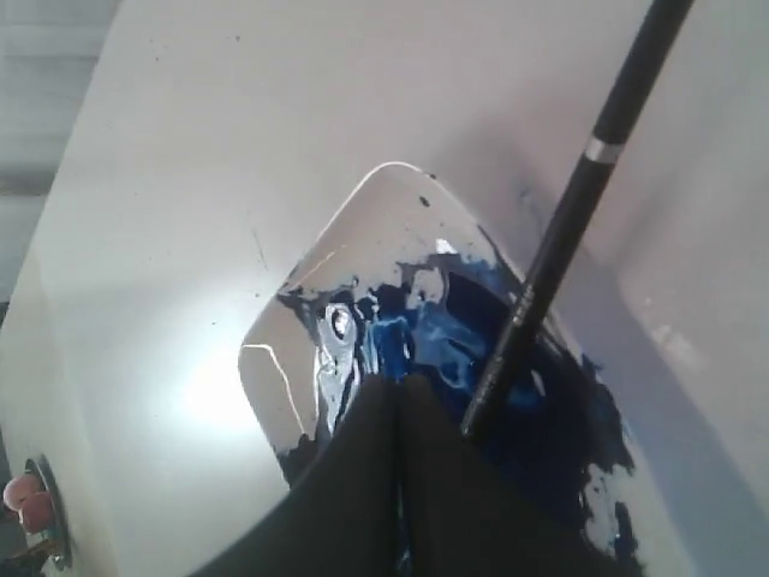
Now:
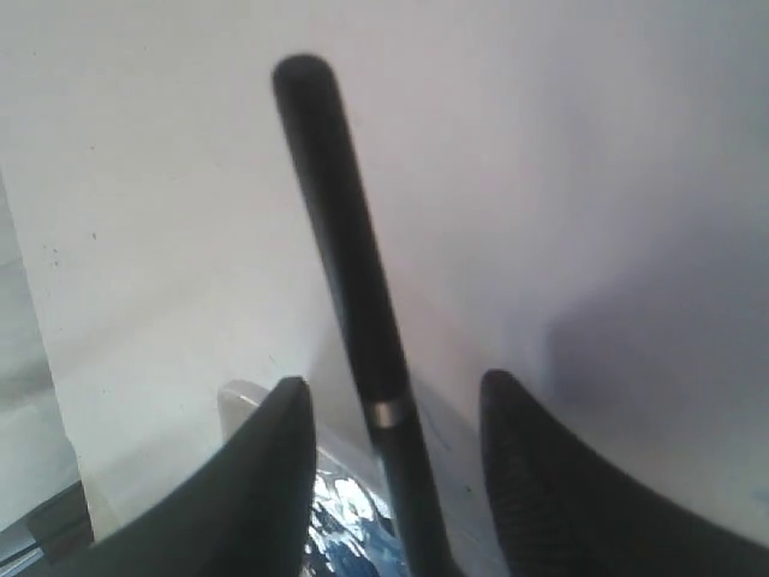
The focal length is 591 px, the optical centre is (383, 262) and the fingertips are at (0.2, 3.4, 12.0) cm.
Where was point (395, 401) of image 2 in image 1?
[612, 146]
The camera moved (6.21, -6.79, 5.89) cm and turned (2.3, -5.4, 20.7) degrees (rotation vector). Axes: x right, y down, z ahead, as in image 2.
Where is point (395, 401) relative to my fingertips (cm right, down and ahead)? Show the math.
Match in image 1: (612, 146)
Lens distortion: small
Without the rotation = (612, 146) rotated by (-2.3, 5.4, -20.7) degrees = (621, 81)
Parallax in y = 81 - 401 = -320 px
Pixels from centre = 81 - 262 = -181 px
Depth = (focal length * move down - pixels from centre * move ahead) / parallax = (591 * (-6.79) - (-181) * 5.89) / (-320) = (-4012.89 - (-1066.09)) / (-320) = -2946.8 / (-320) = 9.2 cm
Right of the camera = (x - centre x) * depth / focal length = (395 - 383) * 9.2 / 591 = 0.2 cm
Down from the camera = (y - centre y) * depth / focal length = (401 - 262) * 9.2 / 591 = 2.2 cm
From the fingertips = (right, down, depth) - fingertips = (0.2, 2.2, 9.2) - (0.2, 3.4, 12.0) = (0.0, -1.2, -2.8) cm
Between the fingers? no
